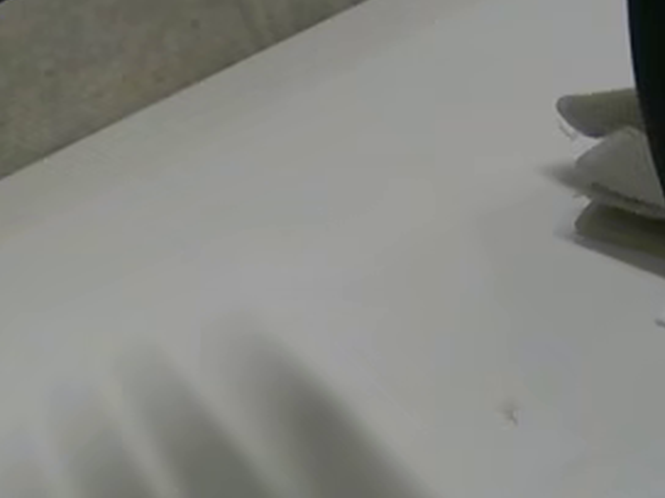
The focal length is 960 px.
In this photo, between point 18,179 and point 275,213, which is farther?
point 18,179

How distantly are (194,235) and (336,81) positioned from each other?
0.169m

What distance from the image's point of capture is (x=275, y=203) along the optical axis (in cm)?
41.0

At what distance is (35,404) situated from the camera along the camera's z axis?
0.325m

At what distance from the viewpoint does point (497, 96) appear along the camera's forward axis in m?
0.422

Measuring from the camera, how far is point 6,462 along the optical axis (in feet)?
0.972

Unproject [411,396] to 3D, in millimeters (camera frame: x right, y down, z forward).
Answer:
(20, 39, 250)

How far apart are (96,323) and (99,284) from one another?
0.037 meters

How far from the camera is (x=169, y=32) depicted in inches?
26.74

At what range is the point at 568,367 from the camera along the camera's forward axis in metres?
0.237

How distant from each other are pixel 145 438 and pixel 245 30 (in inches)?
18.63

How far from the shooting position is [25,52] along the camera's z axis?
0.642m

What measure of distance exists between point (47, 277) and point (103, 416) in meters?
0.154

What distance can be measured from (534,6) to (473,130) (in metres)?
0.169

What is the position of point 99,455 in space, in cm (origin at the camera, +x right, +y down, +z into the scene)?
(-7.0, 6.2, 28.0)

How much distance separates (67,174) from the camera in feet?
1.942

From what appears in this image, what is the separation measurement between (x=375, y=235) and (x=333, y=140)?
117 millimetres

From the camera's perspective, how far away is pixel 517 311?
10.53 inches

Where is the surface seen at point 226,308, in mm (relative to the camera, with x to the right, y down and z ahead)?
(-38, 21, 337)
